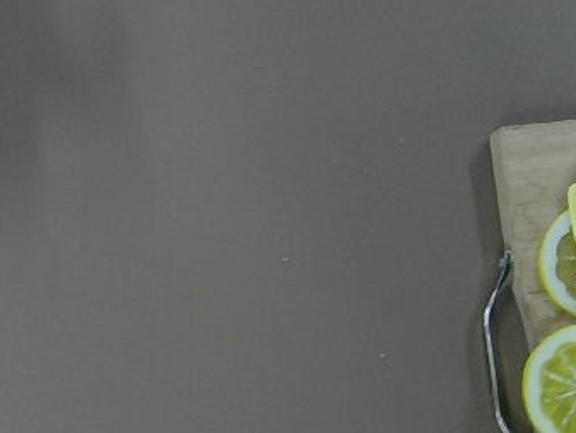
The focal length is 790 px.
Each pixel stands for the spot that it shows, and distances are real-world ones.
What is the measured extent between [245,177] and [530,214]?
0.144 metres

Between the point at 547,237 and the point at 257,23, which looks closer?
the point at 547,237

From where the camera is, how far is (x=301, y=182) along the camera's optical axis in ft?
1.399

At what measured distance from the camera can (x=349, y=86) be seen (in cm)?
43.5

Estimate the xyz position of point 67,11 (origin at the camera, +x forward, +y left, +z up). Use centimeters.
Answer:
(43.2, 12.2, 11.5)

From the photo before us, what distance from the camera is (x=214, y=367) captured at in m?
0.410

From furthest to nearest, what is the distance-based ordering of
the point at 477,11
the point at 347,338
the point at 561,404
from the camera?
1. the point at 477,11
2. the point at 347,338
3. the point at 561,404

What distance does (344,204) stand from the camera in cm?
42.6

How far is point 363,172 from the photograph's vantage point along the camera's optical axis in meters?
0.429

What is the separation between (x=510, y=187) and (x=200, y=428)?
198mm

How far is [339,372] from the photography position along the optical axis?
0.414m

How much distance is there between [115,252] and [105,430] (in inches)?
3.62

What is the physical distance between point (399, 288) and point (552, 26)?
0.164 meters

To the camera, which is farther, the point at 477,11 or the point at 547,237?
the point at 477,11

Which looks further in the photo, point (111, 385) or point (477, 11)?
point (477, 11)

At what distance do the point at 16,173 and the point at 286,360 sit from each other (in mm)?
175

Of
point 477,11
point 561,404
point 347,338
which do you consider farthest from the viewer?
point 477,11

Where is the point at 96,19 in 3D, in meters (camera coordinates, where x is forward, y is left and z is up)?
(0.432, 0.106, 0.109)

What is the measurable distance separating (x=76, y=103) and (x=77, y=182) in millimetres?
44

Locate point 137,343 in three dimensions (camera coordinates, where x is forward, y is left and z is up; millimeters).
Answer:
(410, 78, -66)

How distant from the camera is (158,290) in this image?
414 millimetres

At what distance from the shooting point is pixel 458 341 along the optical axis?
0.420 meters

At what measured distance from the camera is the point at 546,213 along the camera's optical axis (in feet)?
1.362
